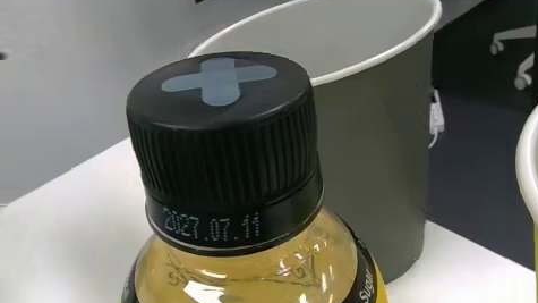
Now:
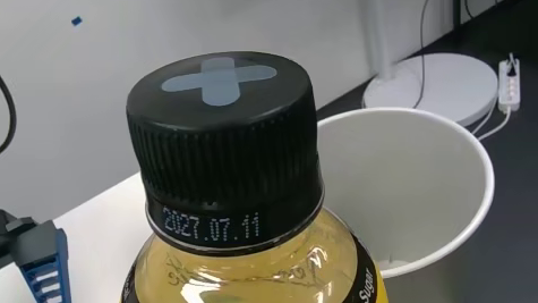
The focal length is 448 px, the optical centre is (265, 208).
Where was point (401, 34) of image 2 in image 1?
hidden
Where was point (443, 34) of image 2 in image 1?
hidden
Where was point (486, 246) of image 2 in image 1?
hidden
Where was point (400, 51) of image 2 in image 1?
hidden
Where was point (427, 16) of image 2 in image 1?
hidden
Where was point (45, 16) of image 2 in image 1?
out of view
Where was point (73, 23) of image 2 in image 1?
out of view
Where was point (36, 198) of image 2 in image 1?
out of view
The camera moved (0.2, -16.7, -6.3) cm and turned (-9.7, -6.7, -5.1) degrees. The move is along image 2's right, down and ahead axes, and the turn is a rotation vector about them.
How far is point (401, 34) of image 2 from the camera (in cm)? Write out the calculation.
In image 1: hidden, so can't triangulate
Depth ≈ 214.2 cm
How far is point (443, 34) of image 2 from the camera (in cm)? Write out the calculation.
In image 1: hidden, so can't triangulate
Depth ≈ 227.6 cm
